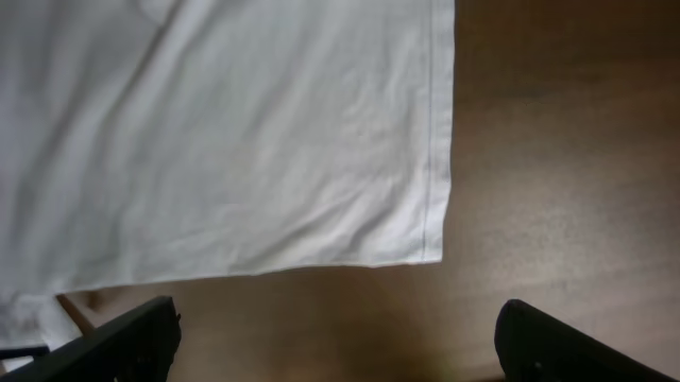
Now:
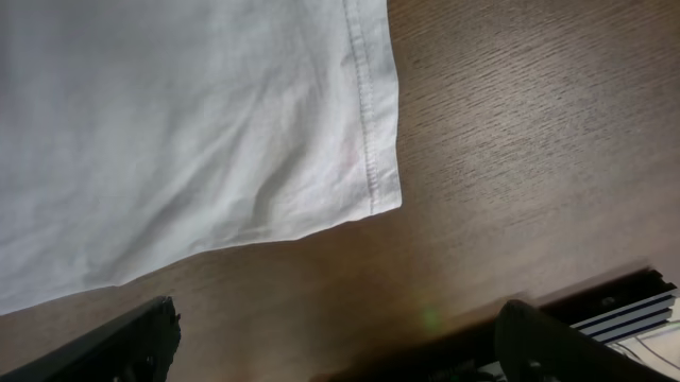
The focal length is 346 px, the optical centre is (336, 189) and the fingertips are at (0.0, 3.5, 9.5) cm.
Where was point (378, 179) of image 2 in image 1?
[430, 239]
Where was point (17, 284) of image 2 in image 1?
[189, 262]
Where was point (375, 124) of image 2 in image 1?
[433, 205]
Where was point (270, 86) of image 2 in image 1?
[380, 174]
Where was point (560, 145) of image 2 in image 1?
[549, 243]
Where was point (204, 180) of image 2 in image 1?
[327, 218]
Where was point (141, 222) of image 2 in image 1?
[280, 236]
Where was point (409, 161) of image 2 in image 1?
[450, 232]
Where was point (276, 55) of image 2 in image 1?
[388, 159]
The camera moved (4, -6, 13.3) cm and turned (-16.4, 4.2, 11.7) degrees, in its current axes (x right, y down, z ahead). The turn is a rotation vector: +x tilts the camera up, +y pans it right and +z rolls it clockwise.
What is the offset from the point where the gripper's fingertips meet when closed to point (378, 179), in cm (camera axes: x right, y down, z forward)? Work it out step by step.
Match in image 1: (430, 239)
Lens distortion: small
Without the rotation = (430, 239) rotated by (16.4, -4.2, -11.7) degrees = (402, 122)
Disparity in y = 122 - 179 = -57 px
Pixels from centre = 122 - 189 = -67 px
Depth = (focal length × move down - pixels from centre × move ahead) / disparity = (346 × (-6) - (-67) × 13.3) / (-57) = (-2076 - (-891.1)) / (-57) = -1184.9 / (-57) = 20.8 cm
Right of the camera = (x - centre x) × depth / focal length = (378 - 336) × 20.8 / 346 = 2.5 cm
Down from the camera = (y - centre y) × depth / focal length = (179 - 189) × 20.8 / 346 = -0.6 cm
Offset = (right, down, depth) - fingertips = (2.5, -0.6, 20.8) - (0.0, 3.5, 9.5) = (2.5, -4.1, 11.3) cm
Between the fingers? no
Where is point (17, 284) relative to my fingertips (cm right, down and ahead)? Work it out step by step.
Match in image 1: (189, 262)
Lens distortion: small
Without the rotation = (189, 262) rotated by (16.4, -4.2, -11.7) degrees = (171, 194)
Disparity in x = 171 - 17 = 154 px
Pixels from centre = 171 - 336 = -165 px
Depth = (focal length × move right - pixels from centre × move ahead) / disparity = (346 × 4 - (-165) × 13.3) / 154 = (1384 - (-2194.5)) / 154 = 3578.5 / 154 = 23.2 cm
Right of the camera ≈ -21.7 cm
Down from the camera ≈ 6.5 cm
Offset = (right, down, depth) - fingertips = (-21.7, 6.5, 23.2) - (0.0, 3.5, 9.5) = (-21.7, 3.0, 13.7) cm
Between the fingers? no
